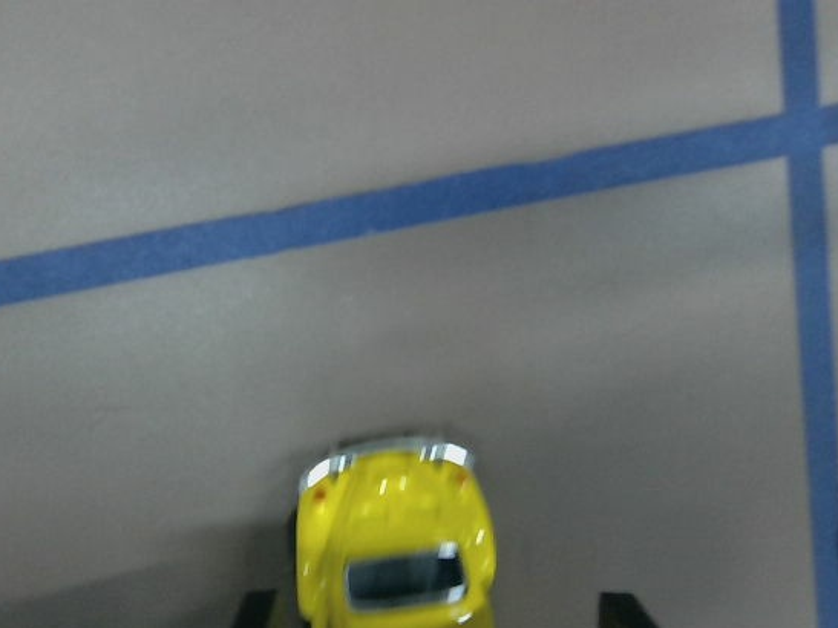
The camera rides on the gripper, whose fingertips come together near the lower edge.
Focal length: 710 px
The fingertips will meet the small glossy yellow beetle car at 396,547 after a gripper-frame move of 0.9 centimetres to the left, 1.6 centimetres up and 0.6 centimetres forward.
